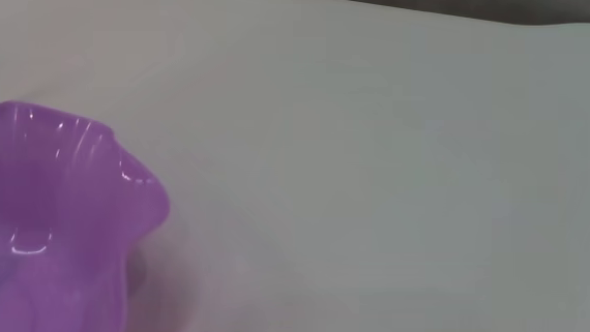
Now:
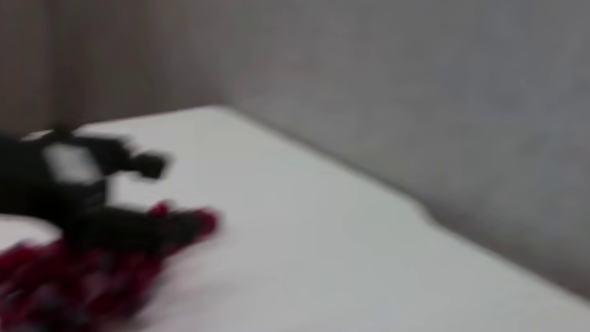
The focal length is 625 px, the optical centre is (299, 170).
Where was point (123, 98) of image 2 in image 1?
out of view
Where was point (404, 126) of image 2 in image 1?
out of view
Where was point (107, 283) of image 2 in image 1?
out of view
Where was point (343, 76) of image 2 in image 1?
out of view
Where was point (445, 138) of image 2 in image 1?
out of view
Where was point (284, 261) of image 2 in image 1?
[36, 46]
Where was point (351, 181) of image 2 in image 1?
out of view
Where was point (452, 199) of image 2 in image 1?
out of view
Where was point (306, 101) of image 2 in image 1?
out of view
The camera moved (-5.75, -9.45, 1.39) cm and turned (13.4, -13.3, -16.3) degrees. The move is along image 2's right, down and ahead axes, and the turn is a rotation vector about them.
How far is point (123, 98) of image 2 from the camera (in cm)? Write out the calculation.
In image 1: out of view, so can't triangulate
Depth by eye ≈ 121.5 cm
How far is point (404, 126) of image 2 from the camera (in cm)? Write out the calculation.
In image 1: out of view, so can't triangulate
Depth by eye ≈ 67.7 cm
